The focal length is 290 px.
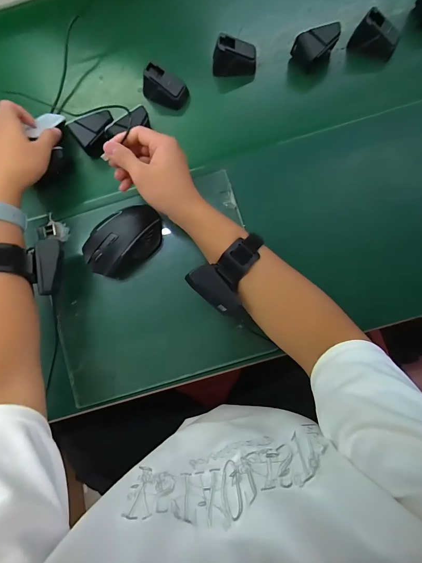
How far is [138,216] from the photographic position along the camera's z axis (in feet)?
1.319

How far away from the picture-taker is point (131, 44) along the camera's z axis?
0.495 m

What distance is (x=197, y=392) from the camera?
57.2 cm

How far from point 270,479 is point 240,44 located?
588 millimetres

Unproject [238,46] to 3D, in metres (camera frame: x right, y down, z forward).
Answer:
(0.041, -0.355, 0.445)

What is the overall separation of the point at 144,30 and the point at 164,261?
0.398m

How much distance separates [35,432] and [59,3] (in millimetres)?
662

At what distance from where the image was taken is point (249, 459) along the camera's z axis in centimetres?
35.2

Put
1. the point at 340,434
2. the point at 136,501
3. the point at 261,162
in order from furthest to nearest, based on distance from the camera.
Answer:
the point at 261,162
the point at 136,501
the point at 340,434

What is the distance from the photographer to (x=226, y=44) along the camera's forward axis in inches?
17.43

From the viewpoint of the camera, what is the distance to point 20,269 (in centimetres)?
35.3

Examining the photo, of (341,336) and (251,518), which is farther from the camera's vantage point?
(341,336)

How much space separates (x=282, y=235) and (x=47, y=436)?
62.7 cm

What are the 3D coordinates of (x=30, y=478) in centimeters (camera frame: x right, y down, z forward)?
(-15.6, 17.0, 25.4)

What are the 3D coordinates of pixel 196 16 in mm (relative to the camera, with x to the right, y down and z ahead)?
(-24, -439, 488)

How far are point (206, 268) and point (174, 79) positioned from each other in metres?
0.319

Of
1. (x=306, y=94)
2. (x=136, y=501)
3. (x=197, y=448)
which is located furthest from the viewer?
(x=306, y=94)

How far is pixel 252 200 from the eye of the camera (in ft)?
2.715

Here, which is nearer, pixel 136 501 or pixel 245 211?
pixel 136 501

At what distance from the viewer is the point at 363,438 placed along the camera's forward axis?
0.245 meters

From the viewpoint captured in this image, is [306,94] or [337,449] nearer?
[337,449]

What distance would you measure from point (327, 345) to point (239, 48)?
449 millimetres

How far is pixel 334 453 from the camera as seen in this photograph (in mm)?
269
